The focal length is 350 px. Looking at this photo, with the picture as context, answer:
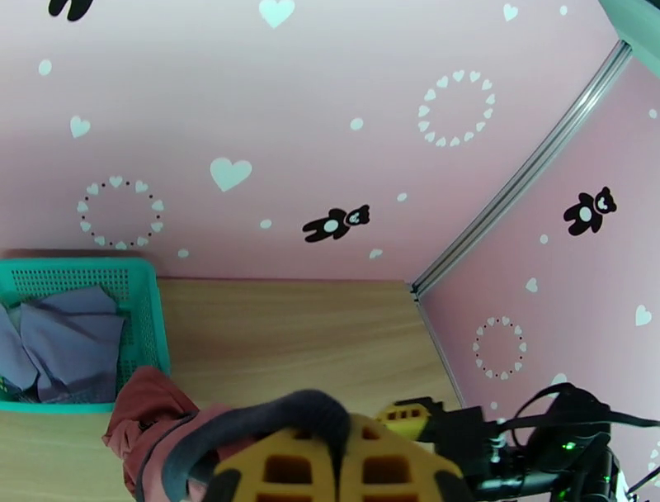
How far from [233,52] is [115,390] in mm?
547

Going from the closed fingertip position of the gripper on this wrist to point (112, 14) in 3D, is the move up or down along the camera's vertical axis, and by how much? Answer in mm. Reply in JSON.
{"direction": "up", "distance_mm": 339}

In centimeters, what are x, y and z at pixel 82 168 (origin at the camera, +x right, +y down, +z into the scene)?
(-38.2, -13.8, 40.4)

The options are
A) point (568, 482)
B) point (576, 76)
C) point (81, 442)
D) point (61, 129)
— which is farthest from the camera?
point (576, 76)

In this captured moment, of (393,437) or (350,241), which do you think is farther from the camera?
(350,241)

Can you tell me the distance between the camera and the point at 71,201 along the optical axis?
0.435m

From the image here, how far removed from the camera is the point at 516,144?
68.0cm

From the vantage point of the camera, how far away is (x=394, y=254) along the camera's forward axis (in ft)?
2.899

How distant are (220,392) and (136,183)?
1.261ft

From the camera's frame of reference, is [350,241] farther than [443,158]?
Yes

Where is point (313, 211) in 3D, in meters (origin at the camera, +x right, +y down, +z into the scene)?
(-0.038, -0.090, 0.665)

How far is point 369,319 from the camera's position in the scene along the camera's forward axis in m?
0.848

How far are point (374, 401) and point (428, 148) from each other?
20.94 inches

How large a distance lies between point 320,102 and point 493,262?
0.620 m

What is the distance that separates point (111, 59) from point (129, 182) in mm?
208

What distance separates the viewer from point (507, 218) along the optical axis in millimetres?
807

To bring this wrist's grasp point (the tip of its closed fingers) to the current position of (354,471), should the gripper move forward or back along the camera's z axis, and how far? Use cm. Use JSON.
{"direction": "back", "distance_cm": 2.8}

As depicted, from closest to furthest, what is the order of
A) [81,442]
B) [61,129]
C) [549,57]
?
[61,129] < [81,442] < [549,57]

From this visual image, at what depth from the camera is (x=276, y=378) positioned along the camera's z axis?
0.637 m

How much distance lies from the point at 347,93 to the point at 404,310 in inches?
24.28

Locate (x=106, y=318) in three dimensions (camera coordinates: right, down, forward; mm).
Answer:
(-397, 103, 498)

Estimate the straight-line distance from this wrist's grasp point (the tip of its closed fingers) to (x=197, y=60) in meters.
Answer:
0.441

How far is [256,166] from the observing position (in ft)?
1.753

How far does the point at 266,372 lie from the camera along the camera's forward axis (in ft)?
2.083

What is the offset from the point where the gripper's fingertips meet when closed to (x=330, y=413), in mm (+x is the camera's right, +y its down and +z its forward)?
(-3, -9, -9)

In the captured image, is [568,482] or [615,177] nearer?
[568,482]

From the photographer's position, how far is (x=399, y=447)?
2.75 inches
